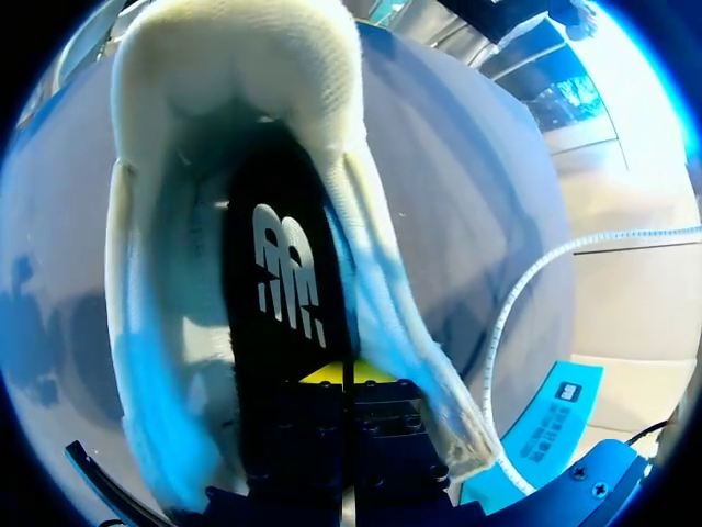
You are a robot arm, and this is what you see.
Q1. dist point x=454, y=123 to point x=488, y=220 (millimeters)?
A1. Estimated: 119 millimeters.

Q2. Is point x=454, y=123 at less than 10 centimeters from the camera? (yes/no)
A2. no

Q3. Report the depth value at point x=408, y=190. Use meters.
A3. It's 0.171 meters away.

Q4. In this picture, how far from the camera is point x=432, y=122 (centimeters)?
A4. 19.3 centimeters from the camera.

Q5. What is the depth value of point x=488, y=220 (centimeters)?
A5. Its depth is about 21.6 centimeters.

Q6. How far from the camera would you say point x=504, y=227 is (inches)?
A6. It's about 9.1 inches away.

